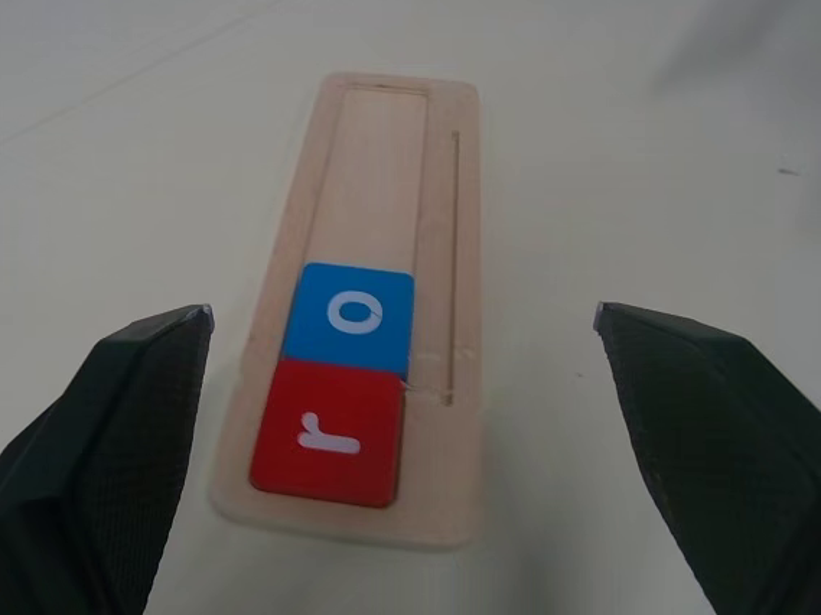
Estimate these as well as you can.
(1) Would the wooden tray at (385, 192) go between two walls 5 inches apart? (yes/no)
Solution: yes
